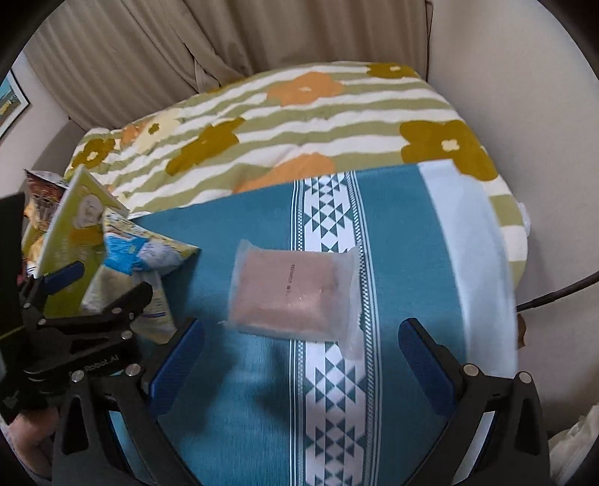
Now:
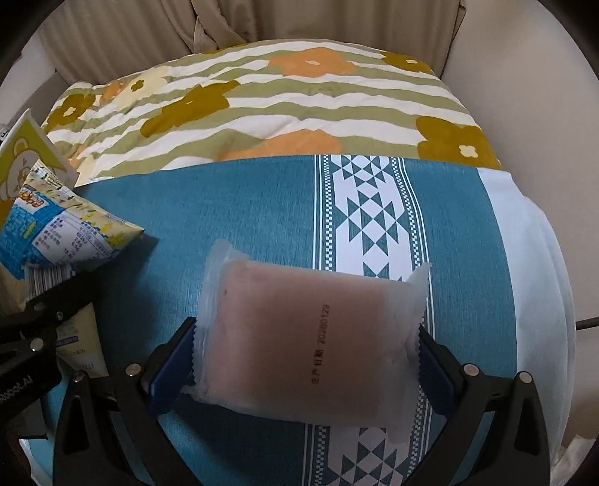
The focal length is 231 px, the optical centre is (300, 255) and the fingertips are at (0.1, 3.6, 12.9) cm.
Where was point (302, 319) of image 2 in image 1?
[281, 272]
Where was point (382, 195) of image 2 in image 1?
[335, 200]
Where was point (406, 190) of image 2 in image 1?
[354, 193]
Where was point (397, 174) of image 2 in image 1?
[350, 183]
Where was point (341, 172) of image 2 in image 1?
[310, 190]
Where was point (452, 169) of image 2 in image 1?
[394, 170]
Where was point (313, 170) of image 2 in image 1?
[292, 192]
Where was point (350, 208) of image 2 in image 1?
[313, 212]
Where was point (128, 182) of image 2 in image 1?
[174, 214]
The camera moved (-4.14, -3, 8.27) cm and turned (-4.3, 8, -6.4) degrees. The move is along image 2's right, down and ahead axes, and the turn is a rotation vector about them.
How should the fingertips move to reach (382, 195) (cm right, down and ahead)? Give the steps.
In image 1: (335, 200)
Lens distortion: small
Without the rotation = (335, 200) rotated by (4.3, -8, 6.4) degrees = (310, 185)
Shift in x = 310 - 382 = -72 px
Pixels from centre = 310 - 300 = 10 px
Depth = (focal length · move right - pixels from centre · move ahead) / shift = (231 · (-4.14) - 10 · 8.27) / (-72) = (-956.34 - 82.7) / (-72) = -1039.04 / (-72) = 14.4 cm
Right of the camera ≈ 5.5 cm
Down from the camera ≈ -4.0 cm
From the fingertips = (right, down, depth) - fingertips = (5.5, -4.0, 14.4) - (0.1, 3.6, 12.9) = (5.4, -7.6, 1.5) cm
Between the fingers? no
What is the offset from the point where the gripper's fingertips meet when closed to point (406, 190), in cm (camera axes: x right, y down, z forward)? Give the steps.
In image 1: (354, 193)
Lens distortion: too large to triangulate
Estimated depth ≈ 14.2 cm
Right of the camera ≈ 7.3 cm
Down from the camera ≈ -4.5 cm
From the fingertips = (right, down, depth) - fingertips = (7.3, -4.5, 14.2) - (0.1, 3.6, 12.9) = (7.2, -8.1, 1.3) cm
Between the fingers? no
